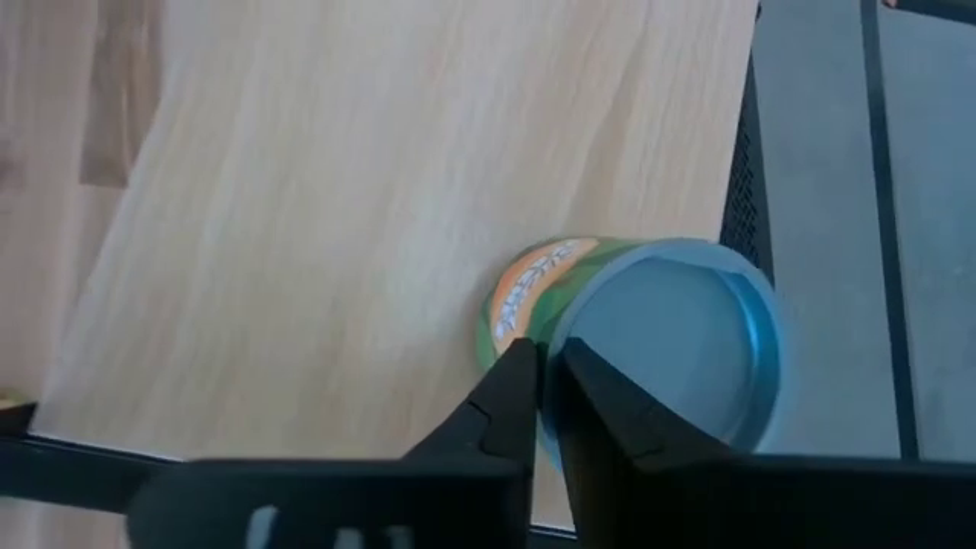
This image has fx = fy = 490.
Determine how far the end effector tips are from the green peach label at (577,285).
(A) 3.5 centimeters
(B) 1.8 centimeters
B
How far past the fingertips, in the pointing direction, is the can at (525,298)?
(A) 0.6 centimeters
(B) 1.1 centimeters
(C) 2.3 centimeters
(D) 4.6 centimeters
C
